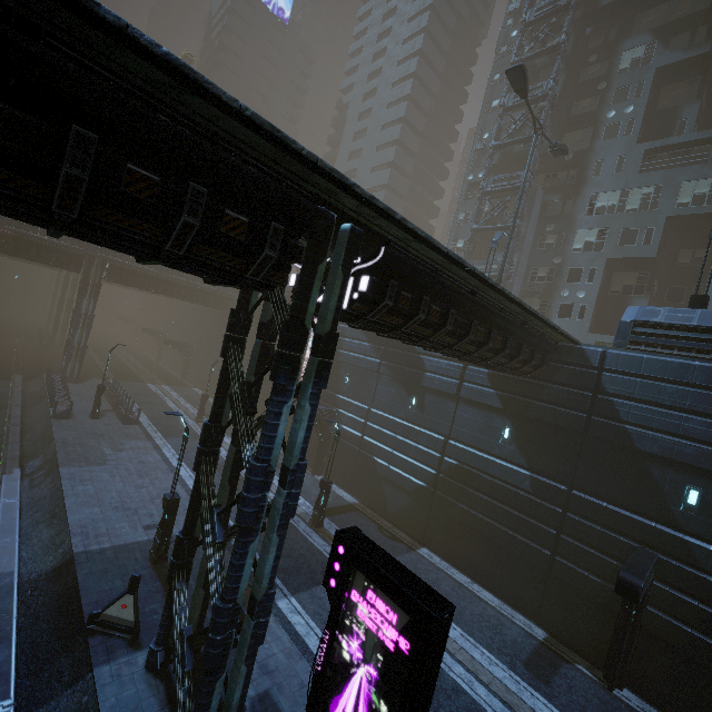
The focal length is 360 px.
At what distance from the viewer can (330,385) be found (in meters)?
26.9

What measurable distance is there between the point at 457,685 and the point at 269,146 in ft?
50.3

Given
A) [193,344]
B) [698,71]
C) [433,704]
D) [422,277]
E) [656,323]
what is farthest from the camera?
[193,344]

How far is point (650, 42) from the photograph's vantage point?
2808 centimetres

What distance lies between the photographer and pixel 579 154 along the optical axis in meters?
30.4

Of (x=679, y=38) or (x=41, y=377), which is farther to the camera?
(x=41, y=377)

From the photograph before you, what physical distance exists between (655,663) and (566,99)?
129 ft

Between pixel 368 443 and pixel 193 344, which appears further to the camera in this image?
pixel 193 344

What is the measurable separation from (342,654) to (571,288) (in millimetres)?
31006

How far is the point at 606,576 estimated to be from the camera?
44.4ft

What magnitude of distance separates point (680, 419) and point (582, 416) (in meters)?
3.05

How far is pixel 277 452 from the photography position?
747 cm

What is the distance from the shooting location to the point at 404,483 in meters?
20.6

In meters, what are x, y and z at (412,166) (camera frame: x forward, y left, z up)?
(49.25, -7.77, 26.24)

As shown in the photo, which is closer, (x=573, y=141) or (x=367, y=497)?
(x=367, y=497)

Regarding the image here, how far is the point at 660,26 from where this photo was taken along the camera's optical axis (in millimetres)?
27703

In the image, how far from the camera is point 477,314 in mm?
11031

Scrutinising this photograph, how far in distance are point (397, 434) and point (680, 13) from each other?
38032 millimetres

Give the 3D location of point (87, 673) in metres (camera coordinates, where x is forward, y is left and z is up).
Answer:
(9.05, 6.83, -8.08)

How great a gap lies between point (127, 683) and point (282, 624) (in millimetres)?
4438

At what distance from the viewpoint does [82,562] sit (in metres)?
12.4

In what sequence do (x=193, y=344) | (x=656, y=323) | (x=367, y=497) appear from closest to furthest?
(x=656, y=323) < (x=367, y=497) < (x=193, y=344)

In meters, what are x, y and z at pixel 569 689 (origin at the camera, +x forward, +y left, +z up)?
(12.07, -7.22, -11.30)
